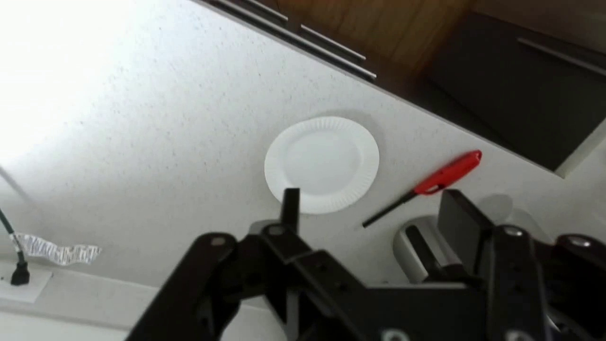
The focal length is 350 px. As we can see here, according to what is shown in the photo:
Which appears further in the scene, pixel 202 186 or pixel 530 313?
pixel 202 186

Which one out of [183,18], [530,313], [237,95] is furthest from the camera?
[237,95]

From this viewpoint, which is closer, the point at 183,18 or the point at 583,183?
the point at 183,18

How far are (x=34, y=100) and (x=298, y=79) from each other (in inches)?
15.84

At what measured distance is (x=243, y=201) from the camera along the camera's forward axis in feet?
2.27

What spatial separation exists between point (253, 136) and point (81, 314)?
0.54 m

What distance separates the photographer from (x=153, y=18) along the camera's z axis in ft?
1.59

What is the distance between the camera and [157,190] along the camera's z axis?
0.65 metres

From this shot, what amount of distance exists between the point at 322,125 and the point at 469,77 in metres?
0.83

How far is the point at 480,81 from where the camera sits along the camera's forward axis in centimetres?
115.2

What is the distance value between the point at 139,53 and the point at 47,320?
0.58 metres

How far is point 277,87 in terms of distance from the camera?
0.56 m

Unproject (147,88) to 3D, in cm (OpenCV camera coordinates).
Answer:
(-24.4, -13.0, 53.7)

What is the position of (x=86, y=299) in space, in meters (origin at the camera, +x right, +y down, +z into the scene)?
(-0.475, 0.276, 0.754)

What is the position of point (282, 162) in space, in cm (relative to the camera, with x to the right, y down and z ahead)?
(-4.2, -1.9, 64.9)

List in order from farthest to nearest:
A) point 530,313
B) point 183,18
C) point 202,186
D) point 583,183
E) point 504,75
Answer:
1. point 504,75
2. point 583,183
3. point 202,186
4. point 183,18
5. point 530,313

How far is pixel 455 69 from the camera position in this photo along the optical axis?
1.28 m

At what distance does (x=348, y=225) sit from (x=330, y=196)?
0.343 ft

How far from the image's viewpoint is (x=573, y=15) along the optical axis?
3.116ft

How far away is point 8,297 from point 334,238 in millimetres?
668

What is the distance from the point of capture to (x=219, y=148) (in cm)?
61.5

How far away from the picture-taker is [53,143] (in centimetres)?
57.1

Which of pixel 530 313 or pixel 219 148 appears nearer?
pixel 530 313
